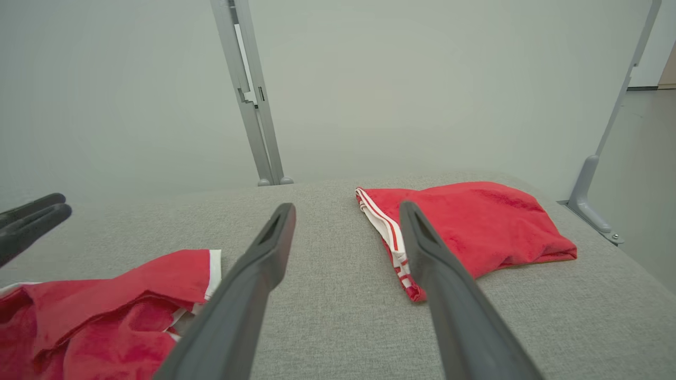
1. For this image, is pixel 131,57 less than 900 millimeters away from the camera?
Yes.
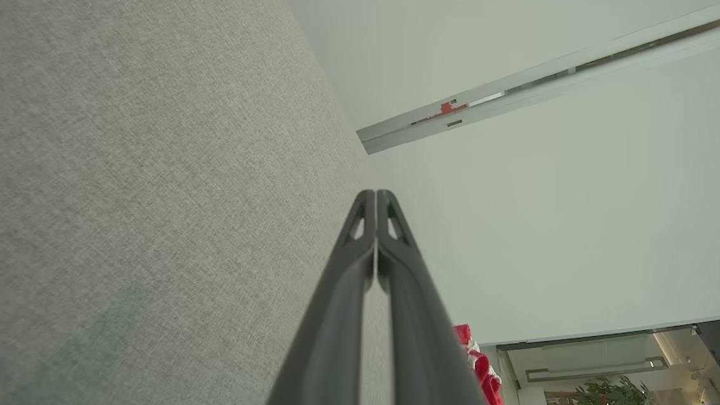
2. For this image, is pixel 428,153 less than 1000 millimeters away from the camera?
Yes.
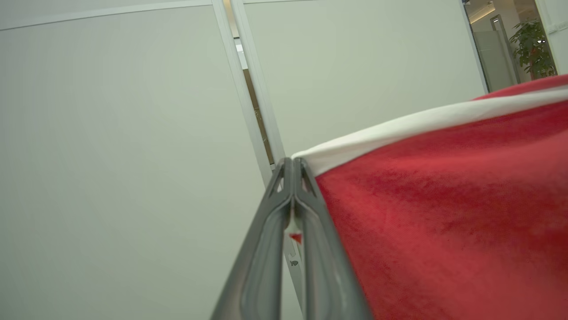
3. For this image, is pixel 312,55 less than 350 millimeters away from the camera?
No.
